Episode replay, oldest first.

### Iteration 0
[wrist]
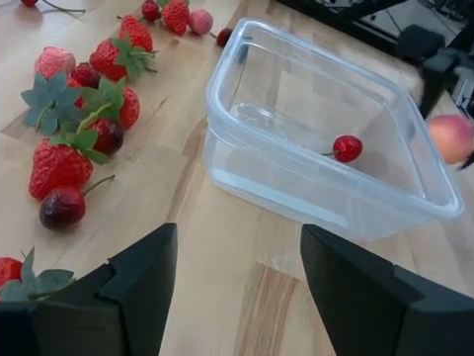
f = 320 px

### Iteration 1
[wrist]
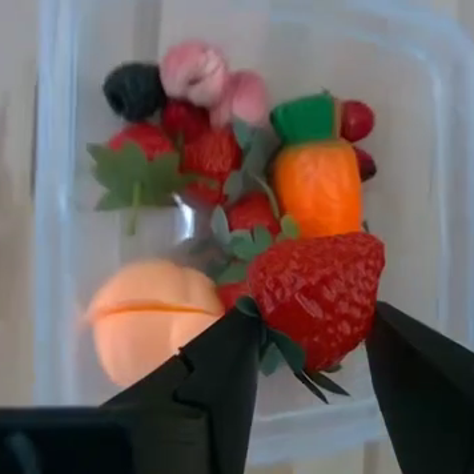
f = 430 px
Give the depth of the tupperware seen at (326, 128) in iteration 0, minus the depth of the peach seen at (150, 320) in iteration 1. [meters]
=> 0.18 metres
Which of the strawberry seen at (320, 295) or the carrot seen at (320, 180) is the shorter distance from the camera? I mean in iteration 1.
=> the strawberry
